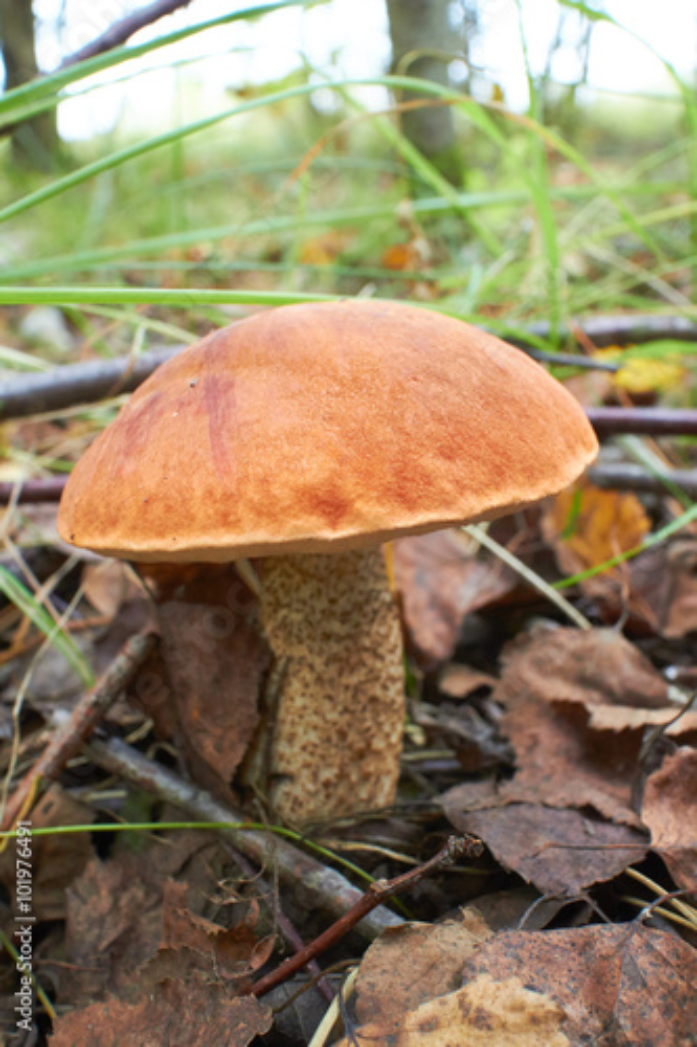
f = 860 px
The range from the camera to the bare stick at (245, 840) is 175 mm.
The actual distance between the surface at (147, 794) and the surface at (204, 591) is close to 47 mm.
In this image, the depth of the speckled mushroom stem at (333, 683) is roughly 183 mm.
